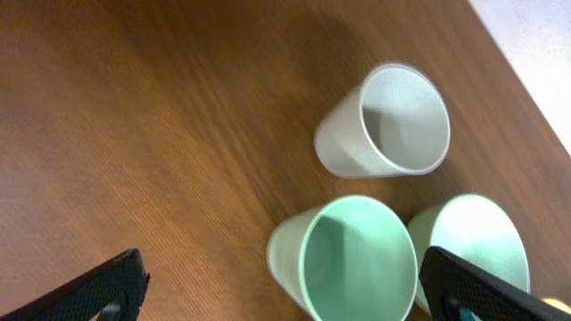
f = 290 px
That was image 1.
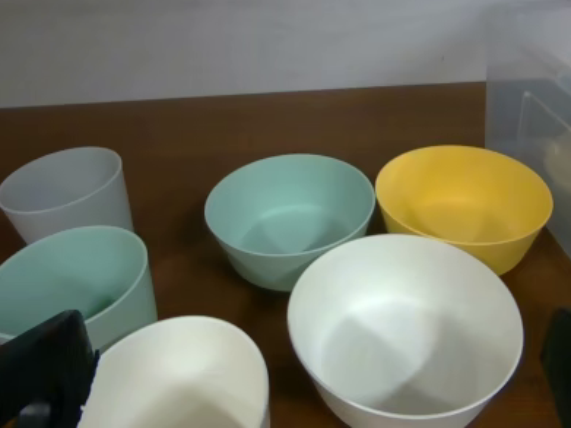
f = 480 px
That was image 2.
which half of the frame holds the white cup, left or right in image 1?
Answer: right
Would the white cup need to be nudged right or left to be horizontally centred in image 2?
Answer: right
